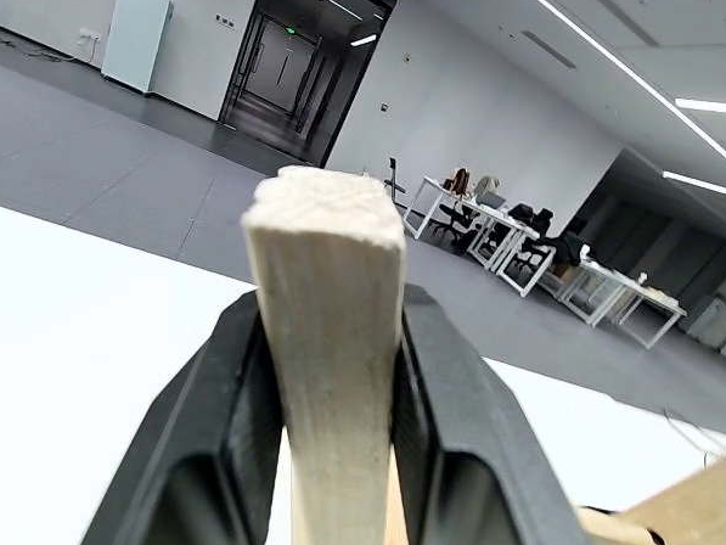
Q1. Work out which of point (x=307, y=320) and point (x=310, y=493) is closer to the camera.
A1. Pretty sure it's point (x=307, y=320).

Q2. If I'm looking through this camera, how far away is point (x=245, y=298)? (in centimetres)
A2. Estimated at 7.4 cm.

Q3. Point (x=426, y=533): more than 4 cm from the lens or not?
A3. yes

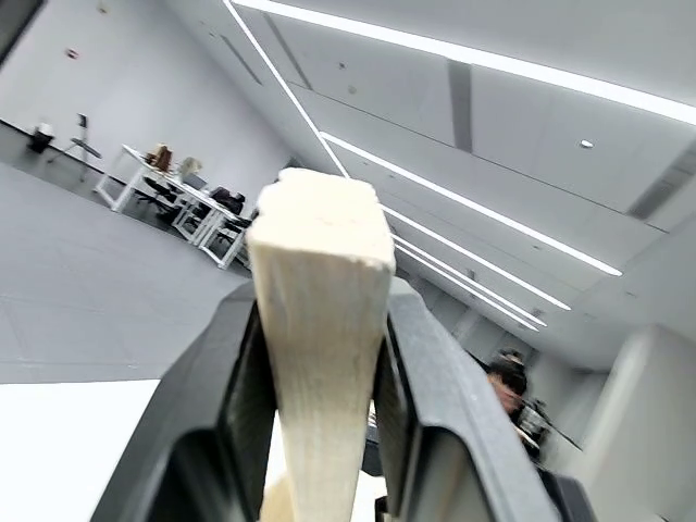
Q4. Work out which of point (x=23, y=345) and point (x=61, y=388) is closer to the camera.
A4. Pretty sure it's point (x=61, y=388).

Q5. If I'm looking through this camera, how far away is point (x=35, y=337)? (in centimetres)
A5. Estimated at 132.6 cm.

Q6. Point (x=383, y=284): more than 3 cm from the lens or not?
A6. yes

